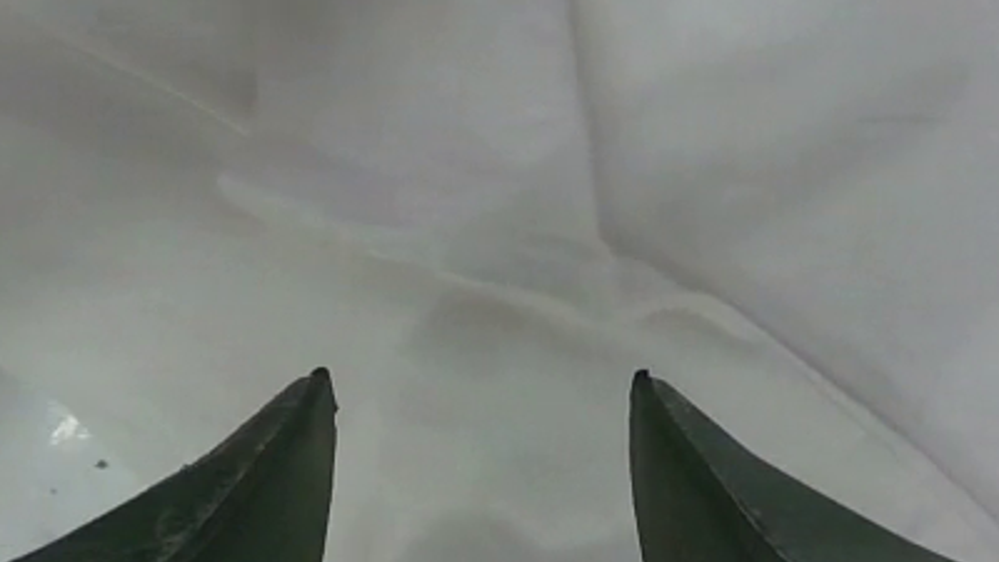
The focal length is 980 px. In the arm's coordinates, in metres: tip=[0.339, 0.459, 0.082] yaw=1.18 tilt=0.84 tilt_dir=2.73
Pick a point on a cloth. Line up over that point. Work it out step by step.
Cloth: pixel (483, 41)
Spot straight below the gripper: (477, 356)
Gap right in the picture ≈ 0.002 m
Gap up in the picture ≈ 0.067 m
Picture right, in the arm's axes = (cos(yaw), sin(yaw)) = (cos(1.18), sin(1.18)) = (0.381, 0.925)
Picture up, in the arm's axes = (-sin(yaw), cos(yaw)) = (-0.925, 0.381)
Move = gap right × picture right + gap up × picture up = 0.002 × (0.381, 0.925) + 0.067 × (-0.925, 0.381) = (-0.061, 0.027) m
Goal = tip + move = (0.339, 0.459) + (-0.061, 0.027) = (0.278, 0.486) m
Distance to move = √((-0.061)² + 0.027²) = 0.067 m
Lined up before the move (within 0.02 m)? 0.067 ≥ 0.02, so no
